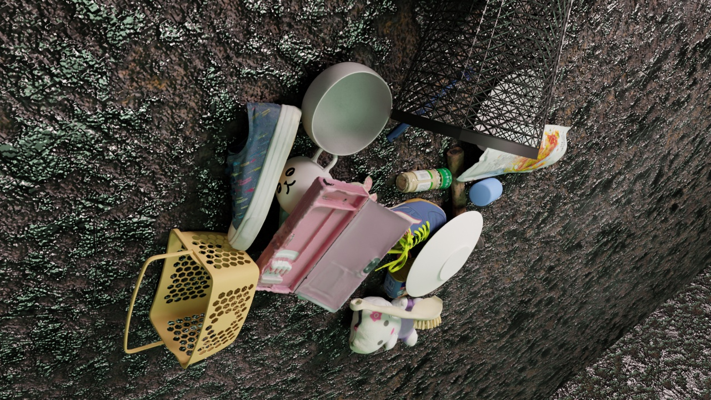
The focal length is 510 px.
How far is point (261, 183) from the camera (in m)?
0.688
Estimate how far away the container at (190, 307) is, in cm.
75.8
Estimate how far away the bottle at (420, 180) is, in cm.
95.4
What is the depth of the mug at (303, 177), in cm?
78.1
